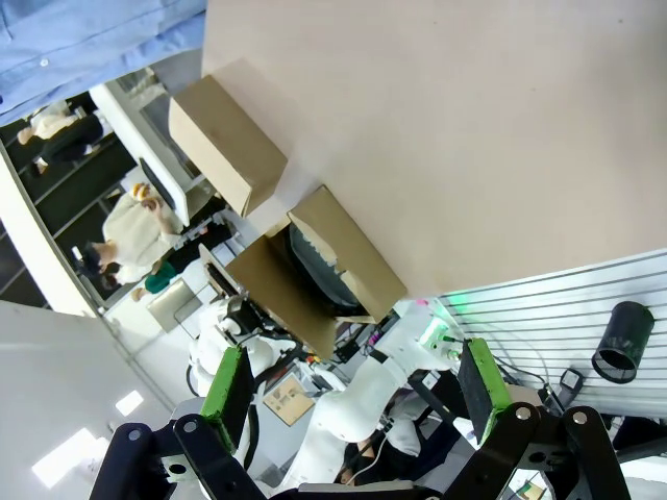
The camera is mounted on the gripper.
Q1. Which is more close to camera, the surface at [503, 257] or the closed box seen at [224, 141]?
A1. The surface at [503, 257] is closer to the camera.

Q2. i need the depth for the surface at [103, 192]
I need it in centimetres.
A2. 576.2 centimetres.

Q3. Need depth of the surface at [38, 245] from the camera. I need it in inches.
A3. 199.8 inches.

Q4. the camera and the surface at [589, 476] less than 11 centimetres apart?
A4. Yes.

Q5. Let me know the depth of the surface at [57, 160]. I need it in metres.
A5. The depth is 3.146 metres.

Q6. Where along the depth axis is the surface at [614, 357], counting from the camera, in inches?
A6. Approximately 17.8 inches.

